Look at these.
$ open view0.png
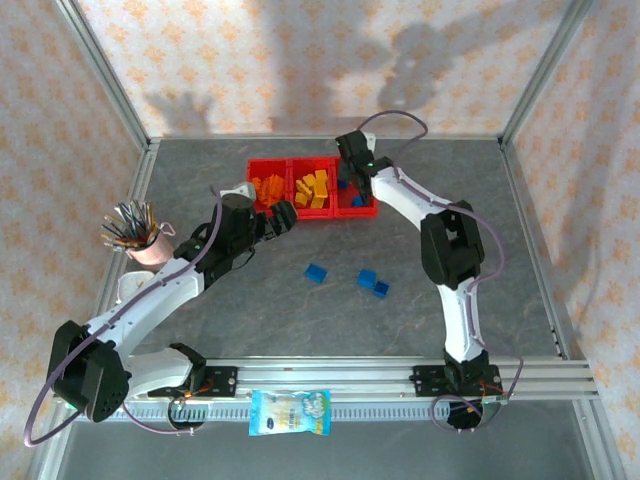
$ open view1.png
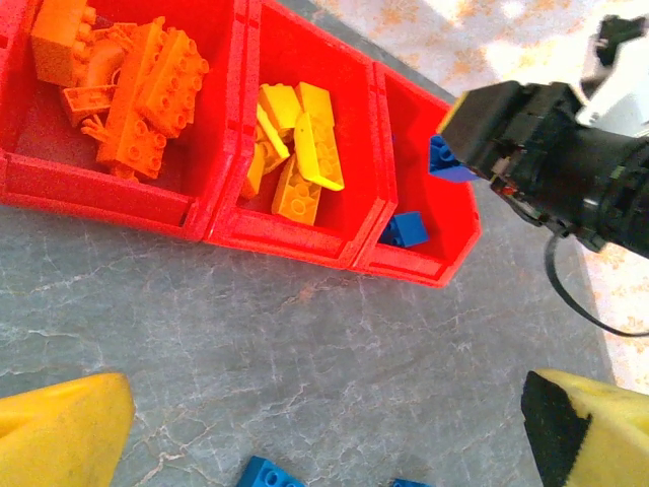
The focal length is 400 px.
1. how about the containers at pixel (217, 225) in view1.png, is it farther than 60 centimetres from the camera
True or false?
False.
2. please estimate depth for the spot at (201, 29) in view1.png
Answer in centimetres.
Roughly 29.3 centimetres.
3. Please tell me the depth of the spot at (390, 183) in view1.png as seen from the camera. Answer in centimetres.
Roughly 30.8 centimetres.
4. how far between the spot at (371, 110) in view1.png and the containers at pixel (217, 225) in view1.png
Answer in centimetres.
Roughly 16.2 centimetres.
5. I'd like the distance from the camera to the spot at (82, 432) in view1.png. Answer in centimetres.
Roughly 7.9 centimetres.
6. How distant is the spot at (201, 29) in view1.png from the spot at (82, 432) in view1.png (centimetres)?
Roughly 29.3 centimetres.
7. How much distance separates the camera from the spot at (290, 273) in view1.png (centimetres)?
Roughly 32.6 centimetres.
